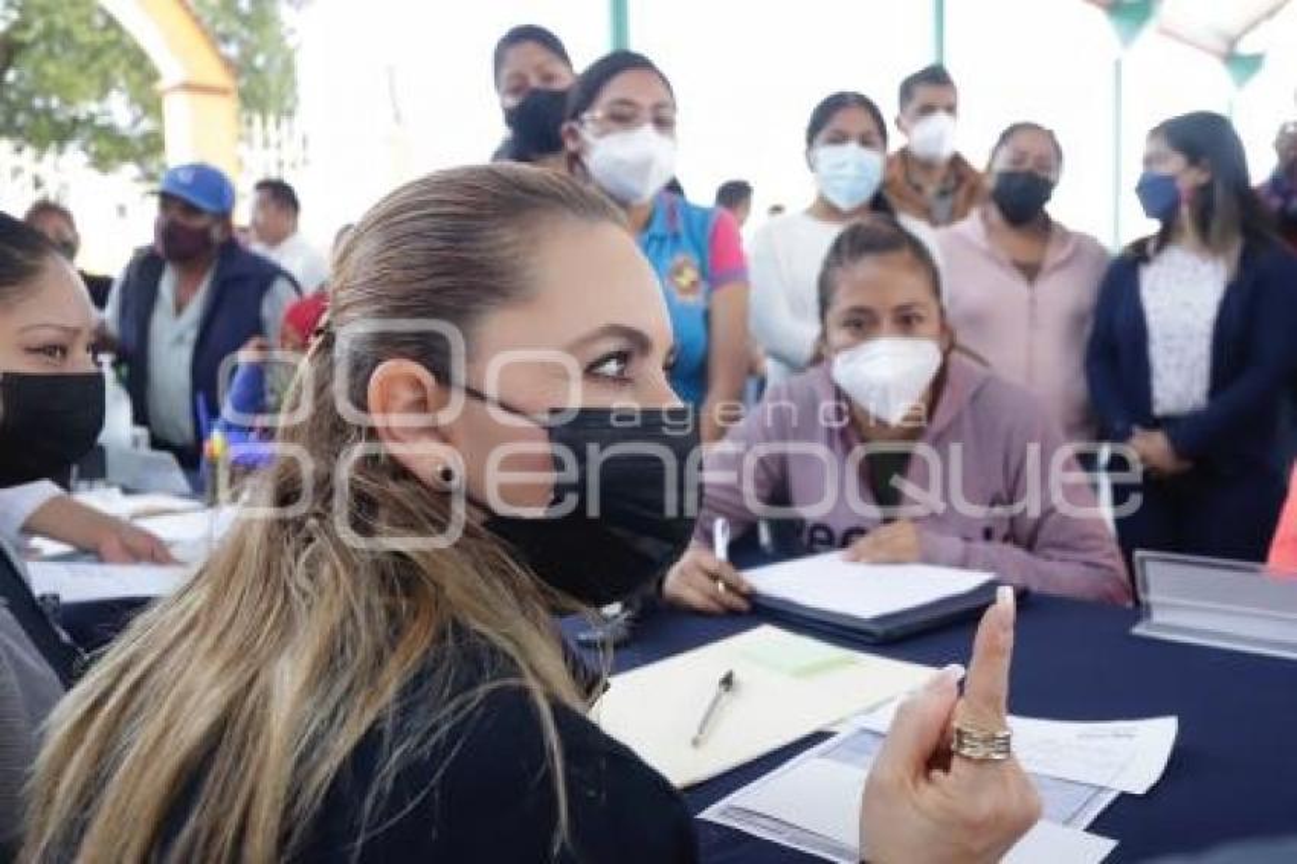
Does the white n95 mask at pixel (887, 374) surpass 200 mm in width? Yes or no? no
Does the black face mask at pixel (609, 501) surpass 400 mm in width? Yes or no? no
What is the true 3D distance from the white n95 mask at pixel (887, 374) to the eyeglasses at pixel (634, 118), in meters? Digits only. 0.533
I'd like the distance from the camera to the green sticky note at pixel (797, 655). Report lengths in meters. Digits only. 1.499
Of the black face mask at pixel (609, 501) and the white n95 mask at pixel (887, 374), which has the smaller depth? black face mask
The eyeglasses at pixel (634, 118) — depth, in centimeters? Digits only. 219.6
